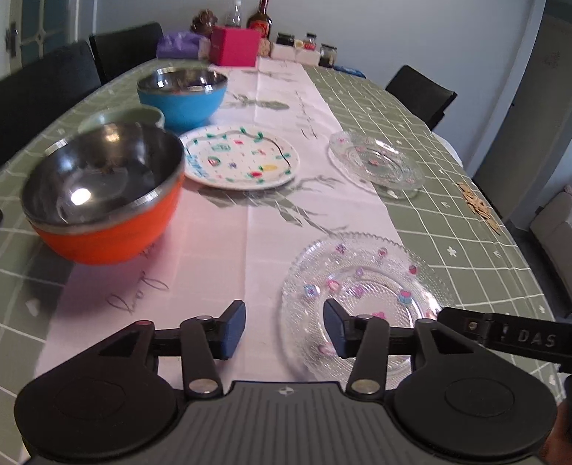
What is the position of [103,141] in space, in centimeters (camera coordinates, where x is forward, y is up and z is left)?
(18.6, 7.7, 15.2)

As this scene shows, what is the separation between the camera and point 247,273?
201 mm

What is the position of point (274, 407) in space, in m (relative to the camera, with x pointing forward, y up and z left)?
(0.052, -0.038, 0.003)

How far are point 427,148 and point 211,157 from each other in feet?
1.449

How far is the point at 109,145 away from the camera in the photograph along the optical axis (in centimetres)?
18.9

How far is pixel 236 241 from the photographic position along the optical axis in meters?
0.221

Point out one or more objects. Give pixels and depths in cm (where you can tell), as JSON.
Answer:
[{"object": "blue bowl", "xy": [182, 94], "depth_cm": 28.4}, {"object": "clear glass plate", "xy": [366, 282]}, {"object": "pale green bowl", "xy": [123, 116]}, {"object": "pink box", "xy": [234, 46], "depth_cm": 63.0}, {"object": "orange steel-lined bowl", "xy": [103, 193], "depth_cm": 17.6}, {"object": "white painted plate", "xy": [242, 161], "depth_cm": 29.9}]

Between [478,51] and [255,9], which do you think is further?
[478,51]

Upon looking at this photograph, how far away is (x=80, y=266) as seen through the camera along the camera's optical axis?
0.555 feet

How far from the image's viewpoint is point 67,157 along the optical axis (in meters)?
0.166

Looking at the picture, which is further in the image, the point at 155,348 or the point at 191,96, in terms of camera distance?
the point at 191,96

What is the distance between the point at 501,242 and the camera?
31.8 cm

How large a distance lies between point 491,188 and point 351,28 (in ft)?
7.138

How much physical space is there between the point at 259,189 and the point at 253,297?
0.405 ft

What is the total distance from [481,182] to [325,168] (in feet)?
9.129

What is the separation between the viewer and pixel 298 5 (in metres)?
0.808

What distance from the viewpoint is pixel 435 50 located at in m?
0.917
